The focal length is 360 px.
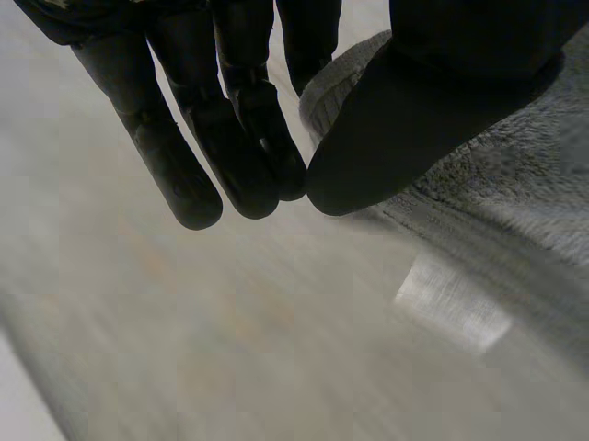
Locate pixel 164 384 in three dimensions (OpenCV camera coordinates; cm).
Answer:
(-17.7, 21.8, 48.4)

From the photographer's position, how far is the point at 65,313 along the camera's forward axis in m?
0.51

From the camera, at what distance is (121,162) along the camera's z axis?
1.824 ft

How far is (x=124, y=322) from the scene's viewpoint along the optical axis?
1.649ft

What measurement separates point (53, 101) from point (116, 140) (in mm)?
131

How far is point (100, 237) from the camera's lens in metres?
0.53

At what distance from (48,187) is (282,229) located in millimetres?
366

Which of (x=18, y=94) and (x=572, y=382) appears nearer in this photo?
(x=572, y=382)

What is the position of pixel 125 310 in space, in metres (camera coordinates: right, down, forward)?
(-0.239, 0.122, 0.506)

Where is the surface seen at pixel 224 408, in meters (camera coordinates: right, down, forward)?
(-0.094, 0.246, 0.476)

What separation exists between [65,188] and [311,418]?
49.0cm

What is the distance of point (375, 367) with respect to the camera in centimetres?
48.5

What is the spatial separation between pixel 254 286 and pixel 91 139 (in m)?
0.35

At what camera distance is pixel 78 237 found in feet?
1.74

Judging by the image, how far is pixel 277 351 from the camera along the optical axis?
0.49 metres

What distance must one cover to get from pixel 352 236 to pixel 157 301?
0.29 metres

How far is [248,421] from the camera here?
47.2 cm

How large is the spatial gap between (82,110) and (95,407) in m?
0.45

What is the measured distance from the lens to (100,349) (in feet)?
1.62
